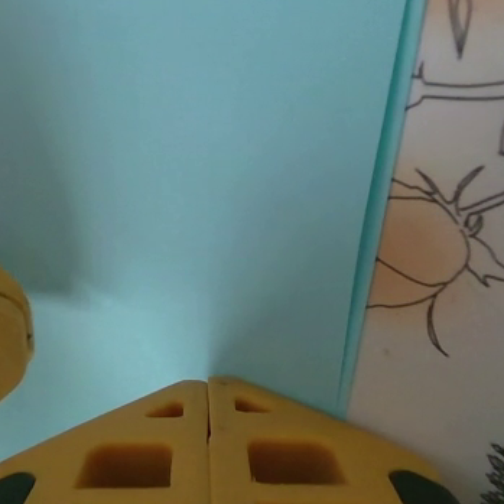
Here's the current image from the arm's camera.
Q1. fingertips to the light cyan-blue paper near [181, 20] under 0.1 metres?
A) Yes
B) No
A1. A) Yes

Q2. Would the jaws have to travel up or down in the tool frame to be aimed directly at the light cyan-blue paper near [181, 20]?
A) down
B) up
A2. B) up

